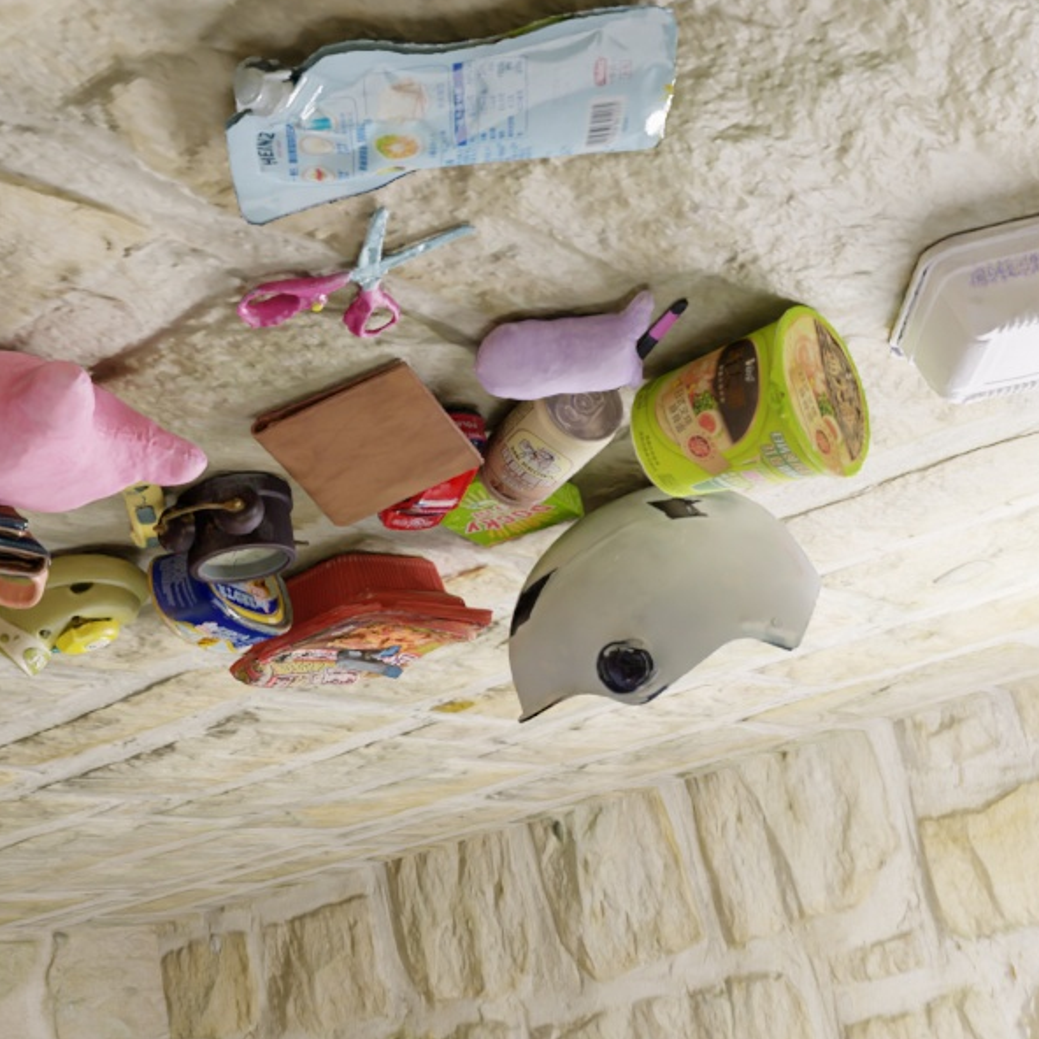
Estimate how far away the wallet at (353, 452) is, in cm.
101.4
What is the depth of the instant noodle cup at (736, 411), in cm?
103.2
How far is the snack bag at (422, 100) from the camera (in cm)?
69.0
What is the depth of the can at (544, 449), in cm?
105.6
